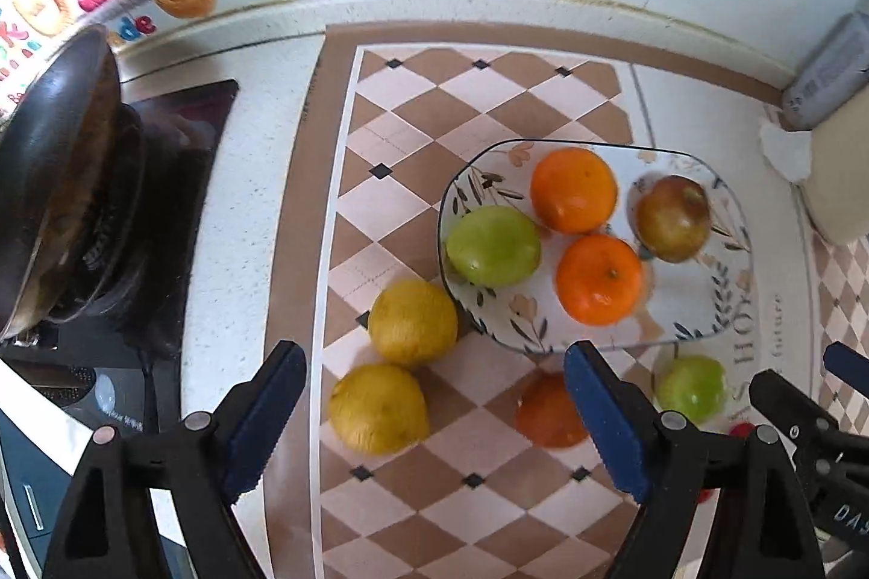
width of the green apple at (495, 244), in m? 0.060 m
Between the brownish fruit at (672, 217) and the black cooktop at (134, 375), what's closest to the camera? The brownish fruit
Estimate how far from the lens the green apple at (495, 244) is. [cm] 22.1 cm
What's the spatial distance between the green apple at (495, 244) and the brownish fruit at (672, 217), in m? 0.130 m
